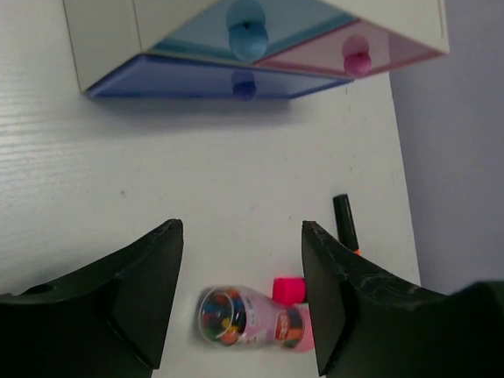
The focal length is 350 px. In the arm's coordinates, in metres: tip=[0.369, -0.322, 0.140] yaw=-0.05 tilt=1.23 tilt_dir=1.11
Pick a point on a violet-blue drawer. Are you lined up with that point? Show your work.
Violet-blue drawer: pixel (152, 76)
Going straight down, the gripper lands at: (108, 233)
Offset right in the picture ≈ -0.005 m (measured in the arm's xy plane; from this camera angle, the point appears right of the landing spot)
Offset up in the picture ≈ 0.092 m
Picture right, in the arm's axes = (cos(yaw), sin(yaw)) = (cos(-0.05), sin(-0.05)) = (0.999, -0.050)
Picture up, in the arm's axes = (-sin(yaw), cos(yaw)) = (0.050, 0.999)
Move = offset right × picture right + offset up × picture up = -0.005 × (0.999, -0.050) + 0.092 × (0.050, 0.999) = (0.000, 0.092) m
Target = tip + move = (0.369, -0.322) + (0.000, 0.092) = (0.369, -0.230) m
Length of the move = √(0.000² + 0.092²) = 0.092 m
Lined up (within 0.02 m)? 0.092 ≥ 0.02, so no
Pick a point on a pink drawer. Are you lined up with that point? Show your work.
Pink drawer: pixel (359, 49)
Going straight down, the gripper lands at: (108, 233)
Offset right in the picture ≈ 0.096 m
Offset up in the picture ≈ 0.121 m
Picture right, in the arm's axes = (cos(yaw), sin(yaw)) = (cos(-0.05), sin(-0.05)) = (0.999, -0.050)
Picture up, in the arm's axes = (-sin(yaw), cos(yaw)) = (0.050, 0.999)
Move = offset right × picture right + offset up × picture up = 0.096 × (0.999, -0.050) + 0.121 × (0.050, 0.999) = (0.102, 0.116) m
Target = tip + move = (0.369, -0.322) + (0.102, 0.116) = (0.471, -0.206) m
Length of the move = √(0.102² + 0.116²) = 0.154 m
Lined up (within 0.02 m)? 0.154 ≥ 0.02, so no
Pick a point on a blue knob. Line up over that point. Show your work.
Blue knob: pixel (248, 39)
Going straight down, the gripper lands at: (108, 233)
Offset right in the picture ≈ 0.001 m
Offset up in the picture ≈ 0.087 m
Picture right, in the arm's axes = (cos(yaw), sin(yaw)) = (cos(-0.05), sin(-0.05)) = (0.999, -0.050)
Picture up, in the arm's axes = (-sin(yaw), cos(yaw)) = (0.050, 0.999)
Move = offset right × picture right + offset up × picture up = 0.001 × (0.999, -0.050) + 0.087 × (0.050, 0.999) = (0.005, 0.087) m
Target = tip + move = (0.369, -0.322) + (0.005, 0.087) = (0.374, -0.235) m
Length of the move = √(0.005² + 0.087²) = 0.087 m
Lined up before the move (within 0.02 m)? 0.087 ≥ 0.02, so no
